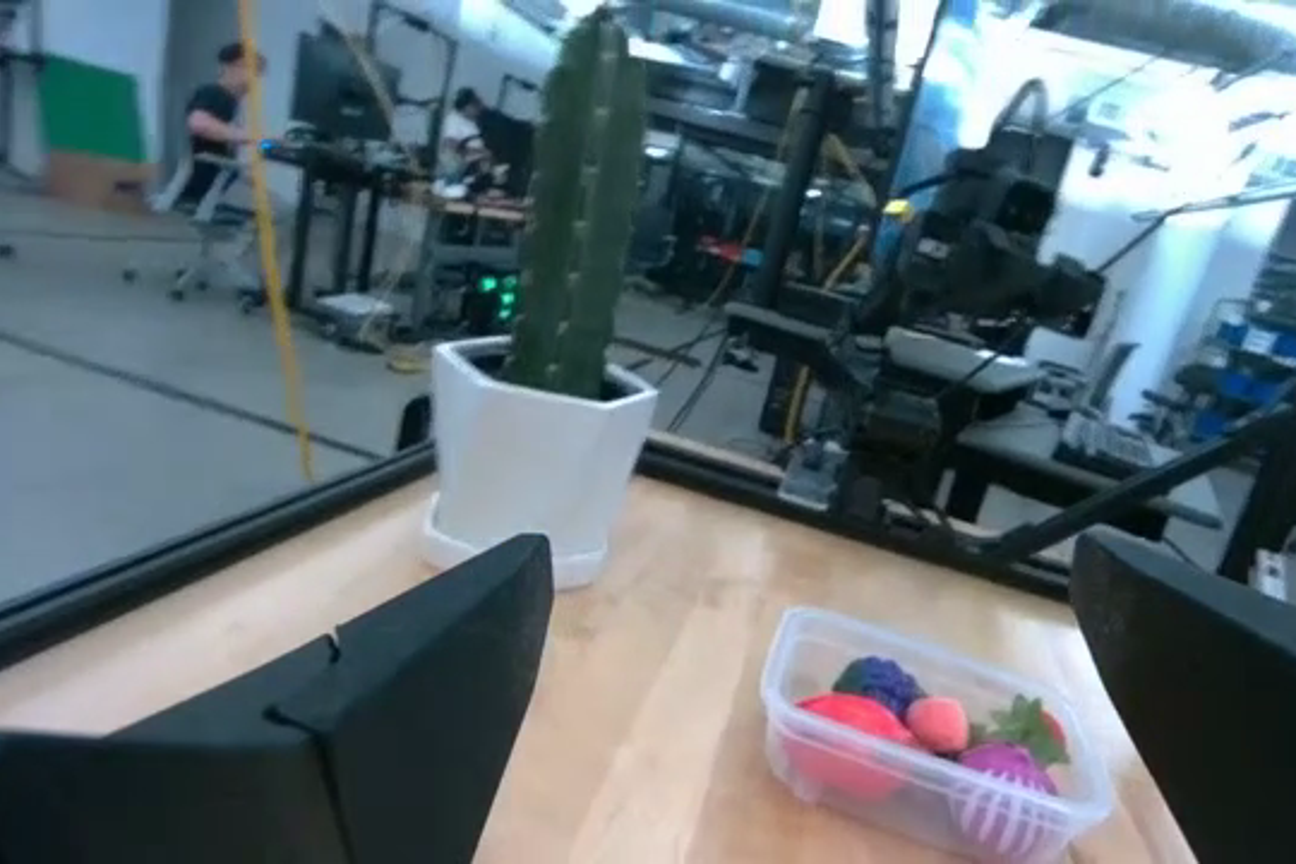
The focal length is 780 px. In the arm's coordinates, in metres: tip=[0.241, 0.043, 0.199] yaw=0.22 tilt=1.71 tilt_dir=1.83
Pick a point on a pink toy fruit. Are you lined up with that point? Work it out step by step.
Pink toy fruit: at (937, 716)
Spot straight below the gripper: below the image
Gap right in the image ~ 0.127 m
Gap up in the image ~ 0.257 m
Image right, in the arm's axes = (cos(yaw), sin(yaw)) = (cos(0.22), sin(0.22)) = (0.976, 0.218)
Image up, in the arm's axes = (-sin(yaw), cos(yaw)) = (-0.218, 0.976)
Move = gap right * image right + gap up * image up = 0.127 * (0.976, 0.218) + 0.257 * (-0.218, 0.976) = (0.068, 0.279) m
Goal = tip + move = (0.241, 0.043) + (0.068, 0.279) = (0.309, 0.322) m
Length of the move = sqrt(0.068**2 + 0.279**2) = 0.287 m
Lined up (within 0.02 m)? 0.287 >= 0.02, so no
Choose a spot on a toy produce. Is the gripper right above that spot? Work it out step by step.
Toy produce: at (877, 680)
Spot straight below the gripper: below the image
Gap right in the image ~ 0.099 m
Gap up in the image ~ 0.280 m
Image right, in the arm's axes = (cos(yaw), sin(yaw)) = (cos(0.22), sin(0.22)) = (0.976, 0.218)
Image up, in the arm's axes = (-sin(yaw), cos(yaw)) = (-0.218, 0.976)
Move = gap right * image right + gap up * image up = 0.099 * (0.976, 0.218) + 0.280 * (-0.218, 0.976) = (0.036, 0.295) m
Goal = tip + move = (0.241, 0.043) + (0.036, 0.295) = (0.277, 0.338) m
Length of the move = sqrt(0.036**2 + 0.295**2) = 0.297 m
Lined up (within 0.02 m)? 0.297 >= 0.02, so no
